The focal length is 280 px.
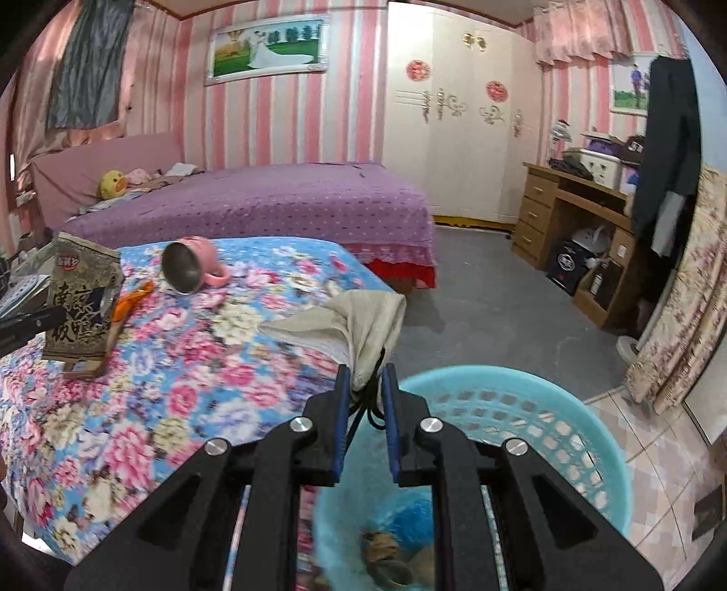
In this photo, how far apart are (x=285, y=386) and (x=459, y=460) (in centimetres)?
18.3

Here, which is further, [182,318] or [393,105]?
[393,105]

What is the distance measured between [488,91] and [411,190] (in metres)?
1.835

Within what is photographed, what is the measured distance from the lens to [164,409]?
0.178m

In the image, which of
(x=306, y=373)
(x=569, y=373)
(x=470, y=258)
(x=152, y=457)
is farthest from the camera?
(x=470, y=258)

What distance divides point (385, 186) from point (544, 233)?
1.261 meters

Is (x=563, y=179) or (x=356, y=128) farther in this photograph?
(x=356, y=128)

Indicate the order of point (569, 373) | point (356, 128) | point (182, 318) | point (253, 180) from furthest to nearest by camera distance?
point (356, 128) > point (253, 180) > point (569, 373) > point (182, 318)

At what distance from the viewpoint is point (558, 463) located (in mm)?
196

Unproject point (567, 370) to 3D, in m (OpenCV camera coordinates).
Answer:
(0.826, 0.293, 0.891)

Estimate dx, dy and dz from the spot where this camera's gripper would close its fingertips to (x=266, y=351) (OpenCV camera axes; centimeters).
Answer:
(-9.3, 1.3, 12.1)

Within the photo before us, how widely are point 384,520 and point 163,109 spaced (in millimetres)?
3604

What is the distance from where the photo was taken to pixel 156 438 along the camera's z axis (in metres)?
0.155

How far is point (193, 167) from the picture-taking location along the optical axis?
232.4 cm

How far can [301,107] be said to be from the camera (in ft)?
7.595

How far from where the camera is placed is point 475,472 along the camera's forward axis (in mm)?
57

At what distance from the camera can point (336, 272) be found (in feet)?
1.386

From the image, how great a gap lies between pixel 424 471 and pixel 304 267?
1.172 feet

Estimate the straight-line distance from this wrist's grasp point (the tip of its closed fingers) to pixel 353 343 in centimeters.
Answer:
1.8

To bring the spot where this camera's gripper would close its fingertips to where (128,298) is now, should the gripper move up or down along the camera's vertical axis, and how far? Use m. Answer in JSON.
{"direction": "up", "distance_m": 0.037}

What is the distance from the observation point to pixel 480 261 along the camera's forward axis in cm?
178.6

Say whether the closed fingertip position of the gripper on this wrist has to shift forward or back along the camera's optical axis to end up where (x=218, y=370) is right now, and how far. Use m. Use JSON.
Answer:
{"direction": "forward", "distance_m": 0.098}

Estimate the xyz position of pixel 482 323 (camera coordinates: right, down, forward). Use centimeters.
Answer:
(53.1, 10.9, 117.4)

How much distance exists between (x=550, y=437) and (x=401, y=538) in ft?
0.688

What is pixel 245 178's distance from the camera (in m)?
1.466

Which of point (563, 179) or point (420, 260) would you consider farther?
point (563, 179)

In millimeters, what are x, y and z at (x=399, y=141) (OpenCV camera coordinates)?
(291, -1303, 2049)
